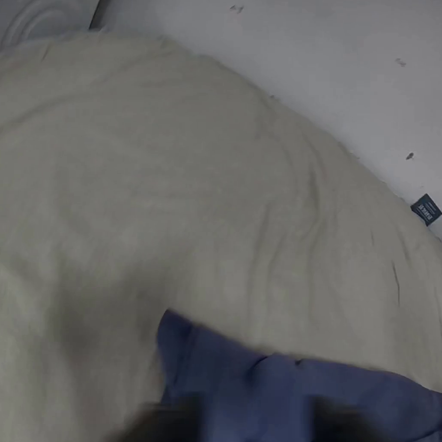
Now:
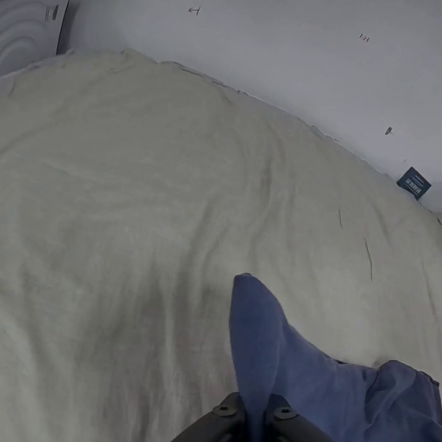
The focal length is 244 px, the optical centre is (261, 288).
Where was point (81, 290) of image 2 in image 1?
[133, 286]
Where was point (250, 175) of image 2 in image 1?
[298, 185]
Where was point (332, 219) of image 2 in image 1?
[367, 240]
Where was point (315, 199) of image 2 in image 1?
[352, 218]
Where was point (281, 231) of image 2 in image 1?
[329, 247]
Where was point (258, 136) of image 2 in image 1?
[299, 145]
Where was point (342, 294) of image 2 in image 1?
[378, 315]
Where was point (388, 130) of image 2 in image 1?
[410, 156]
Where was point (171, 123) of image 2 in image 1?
[220, 117]
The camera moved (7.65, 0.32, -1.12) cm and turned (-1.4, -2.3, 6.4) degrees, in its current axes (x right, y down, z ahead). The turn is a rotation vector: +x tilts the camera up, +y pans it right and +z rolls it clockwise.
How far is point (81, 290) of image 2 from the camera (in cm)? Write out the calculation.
Same point in image 1: (133, 286)
Lens distortion: too large to triangulate
Depth by eye ≈ 18.8 cm
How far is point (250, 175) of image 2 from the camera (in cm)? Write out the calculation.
Same point in image 1: (298, 185)
Lens distortion: too large to triangulate
Depth by eye ≈ 38.6 cm
